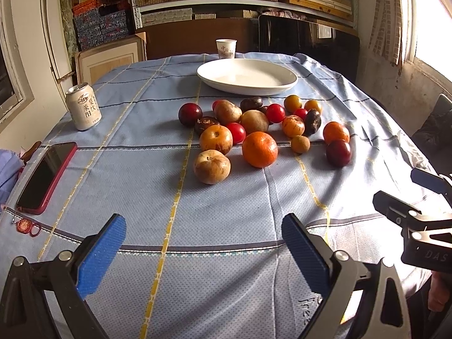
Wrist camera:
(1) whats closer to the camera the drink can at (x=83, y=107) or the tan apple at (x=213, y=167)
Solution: the tan apple
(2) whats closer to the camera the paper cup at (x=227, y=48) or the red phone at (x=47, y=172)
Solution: the red phone
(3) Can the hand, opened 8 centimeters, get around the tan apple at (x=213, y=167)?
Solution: yep
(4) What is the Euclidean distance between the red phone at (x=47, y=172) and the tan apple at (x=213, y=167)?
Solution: 28 centimeters
